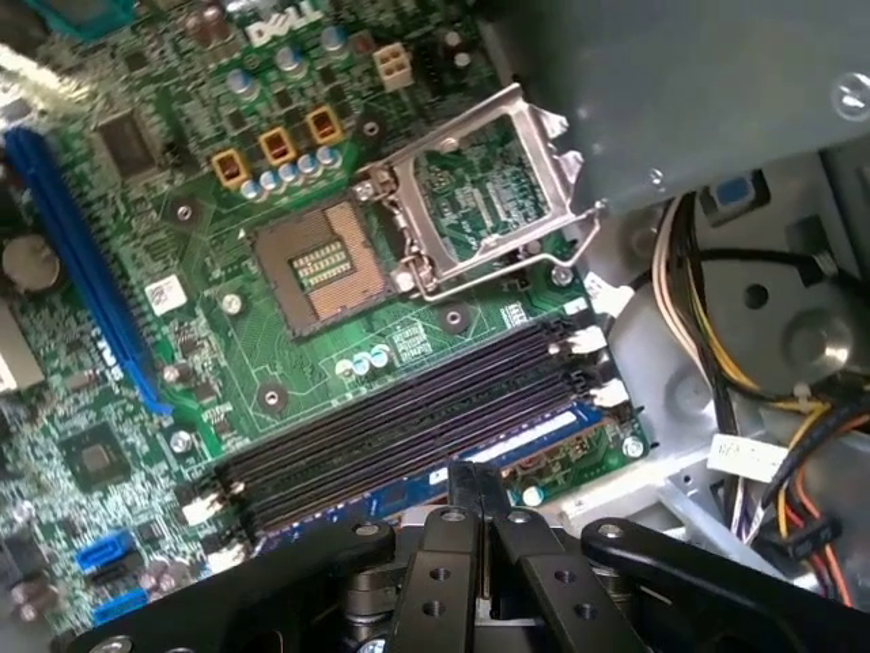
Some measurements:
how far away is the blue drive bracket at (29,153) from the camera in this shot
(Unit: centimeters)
around 18.5cm
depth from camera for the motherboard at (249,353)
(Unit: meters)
around 0.201m
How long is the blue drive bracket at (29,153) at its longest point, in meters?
around 0.110m
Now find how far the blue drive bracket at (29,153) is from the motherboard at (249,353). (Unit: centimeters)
around 10.2cm
